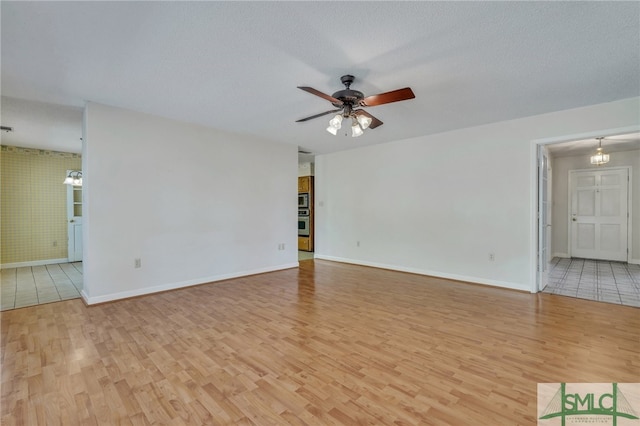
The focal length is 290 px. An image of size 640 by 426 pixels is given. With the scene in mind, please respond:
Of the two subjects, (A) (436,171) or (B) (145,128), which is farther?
(A) (436,171)

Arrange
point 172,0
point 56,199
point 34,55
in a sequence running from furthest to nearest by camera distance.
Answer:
point 56,199
point 34,55
point 172,0

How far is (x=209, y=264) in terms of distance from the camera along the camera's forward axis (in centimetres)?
475

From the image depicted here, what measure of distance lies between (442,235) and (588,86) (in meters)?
2.71

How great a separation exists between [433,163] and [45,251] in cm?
808

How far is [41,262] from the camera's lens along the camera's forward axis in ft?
20.2

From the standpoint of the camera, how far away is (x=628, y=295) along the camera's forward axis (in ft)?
13.0

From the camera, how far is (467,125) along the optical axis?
4.57 m

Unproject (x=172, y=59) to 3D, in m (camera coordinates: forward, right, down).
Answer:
(2.54, -1.28, -1.33)

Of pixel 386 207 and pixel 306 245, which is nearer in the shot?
pixel 386 207

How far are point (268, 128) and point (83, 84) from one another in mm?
2327

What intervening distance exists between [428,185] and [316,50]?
355cm

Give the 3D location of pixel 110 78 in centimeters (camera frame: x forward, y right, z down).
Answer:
(291, -208, -134)

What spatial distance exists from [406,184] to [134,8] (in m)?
4.65

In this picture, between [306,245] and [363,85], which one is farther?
[306,245]

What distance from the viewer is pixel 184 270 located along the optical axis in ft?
14.7

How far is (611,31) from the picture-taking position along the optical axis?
213 centimetres

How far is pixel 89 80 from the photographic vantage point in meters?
2.96

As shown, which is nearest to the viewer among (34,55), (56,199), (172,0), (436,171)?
(172,0)

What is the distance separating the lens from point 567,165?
709cm

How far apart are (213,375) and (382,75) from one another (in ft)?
9.62

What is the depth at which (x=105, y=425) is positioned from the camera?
5.30 feet

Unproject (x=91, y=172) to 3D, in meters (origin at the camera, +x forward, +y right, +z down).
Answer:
(3.60, -2.81, -0.50)
